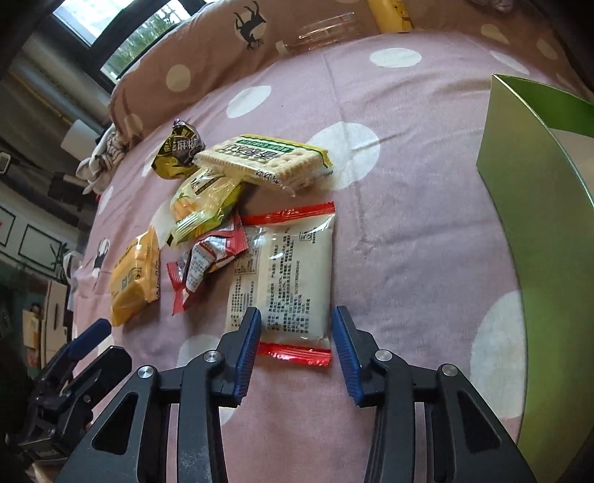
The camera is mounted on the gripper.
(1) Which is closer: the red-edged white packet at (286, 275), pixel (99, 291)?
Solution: the red-edged white packet at (286, 275)
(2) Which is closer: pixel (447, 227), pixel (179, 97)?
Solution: pixel (447, 227)
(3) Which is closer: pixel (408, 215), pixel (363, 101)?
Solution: pixel (408, 215)
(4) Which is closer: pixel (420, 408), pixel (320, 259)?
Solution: pixel (420, 408)
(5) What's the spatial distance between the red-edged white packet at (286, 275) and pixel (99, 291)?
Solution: about 31.8 centimeters
